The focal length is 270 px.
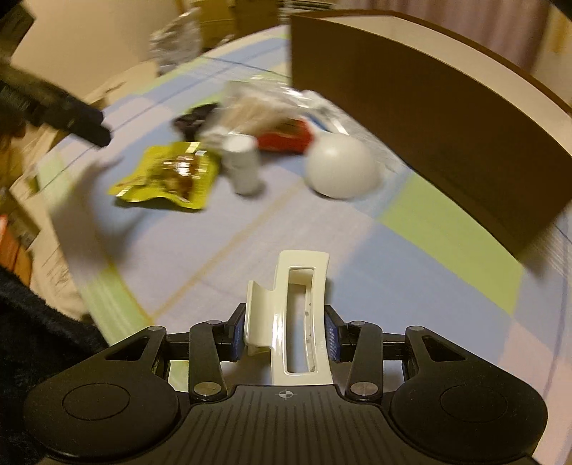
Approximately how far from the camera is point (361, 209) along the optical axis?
8.38 inches

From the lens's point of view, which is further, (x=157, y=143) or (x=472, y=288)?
(x=157, y=143)

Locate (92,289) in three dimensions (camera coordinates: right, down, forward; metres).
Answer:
(-0.162, 0.034, 0.175)

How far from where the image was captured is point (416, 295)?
0.572 ft

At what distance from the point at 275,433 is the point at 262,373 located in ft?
0.348

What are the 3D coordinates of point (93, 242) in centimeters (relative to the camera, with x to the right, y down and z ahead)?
(-17.9, -0.5, 19.8)

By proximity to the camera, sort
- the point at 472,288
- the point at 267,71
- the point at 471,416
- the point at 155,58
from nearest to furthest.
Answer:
the point at 471,416
the point at 472,288
the point at 267,71
the point at 155,58

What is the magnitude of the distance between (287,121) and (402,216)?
5.49 inches

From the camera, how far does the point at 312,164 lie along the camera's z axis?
21.5cm

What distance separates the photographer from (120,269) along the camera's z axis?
0.185 m

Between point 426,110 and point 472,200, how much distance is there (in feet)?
0.302

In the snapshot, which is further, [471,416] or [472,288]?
[472,288]

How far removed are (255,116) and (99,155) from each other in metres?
0.220

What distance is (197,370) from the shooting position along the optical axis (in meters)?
0.065

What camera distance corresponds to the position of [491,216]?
0.192 metres

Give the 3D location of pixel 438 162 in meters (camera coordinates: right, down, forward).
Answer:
(0.141, -0.080, 0.211)

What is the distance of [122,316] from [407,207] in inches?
9.76

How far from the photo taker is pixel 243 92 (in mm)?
226

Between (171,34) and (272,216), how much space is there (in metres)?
1.171

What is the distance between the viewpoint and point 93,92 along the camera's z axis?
3.378 ft

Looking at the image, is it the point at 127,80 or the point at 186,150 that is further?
the point at 127,80

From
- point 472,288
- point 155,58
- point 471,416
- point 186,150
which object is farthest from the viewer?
point 155,58

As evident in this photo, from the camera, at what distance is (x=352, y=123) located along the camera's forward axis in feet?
0.823
